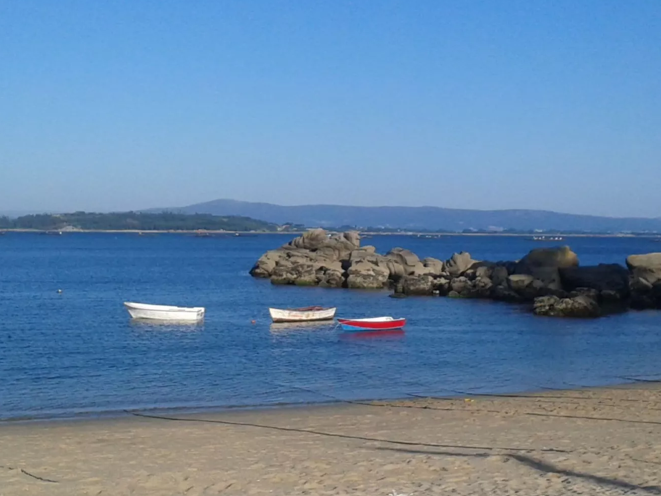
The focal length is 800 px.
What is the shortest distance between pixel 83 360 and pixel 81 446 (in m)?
14.8

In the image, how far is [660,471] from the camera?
12.2m

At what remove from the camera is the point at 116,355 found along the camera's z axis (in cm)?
3152

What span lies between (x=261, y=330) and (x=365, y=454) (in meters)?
26.2

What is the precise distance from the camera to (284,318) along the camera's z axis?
4242 cm

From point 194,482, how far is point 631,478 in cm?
668

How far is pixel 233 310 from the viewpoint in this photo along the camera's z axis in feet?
164

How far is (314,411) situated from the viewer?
20.6 m

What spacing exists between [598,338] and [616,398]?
670 inches

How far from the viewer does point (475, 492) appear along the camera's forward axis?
1123 cm

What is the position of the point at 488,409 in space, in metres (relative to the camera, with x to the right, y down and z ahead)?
(3.96, 4.06, 20.09)

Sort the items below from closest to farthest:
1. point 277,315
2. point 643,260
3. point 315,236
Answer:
point 277,315 → point 643,260 → point 315,236

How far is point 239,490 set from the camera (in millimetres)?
12075

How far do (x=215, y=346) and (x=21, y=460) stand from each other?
20.2m

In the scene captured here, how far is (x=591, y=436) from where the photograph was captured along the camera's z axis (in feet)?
51.9

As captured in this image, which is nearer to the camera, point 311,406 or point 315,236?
point 311,406

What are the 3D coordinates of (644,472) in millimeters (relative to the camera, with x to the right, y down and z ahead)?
(4773, 3417, 12143)

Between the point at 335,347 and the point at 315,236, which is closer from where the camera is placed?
the point at 335,347

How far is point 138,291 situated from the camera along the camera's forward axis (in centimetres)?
6399

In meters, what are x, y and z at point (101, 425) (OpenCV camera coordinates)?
(-5.31, 4.12, 18.77)

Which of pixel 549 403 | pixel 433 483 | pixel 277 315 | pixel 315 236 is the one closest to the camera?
pixel 433 483

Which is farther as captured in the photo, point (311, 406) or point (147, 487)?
point (311, 406)

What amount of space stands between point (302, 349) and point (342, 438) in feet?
57.6
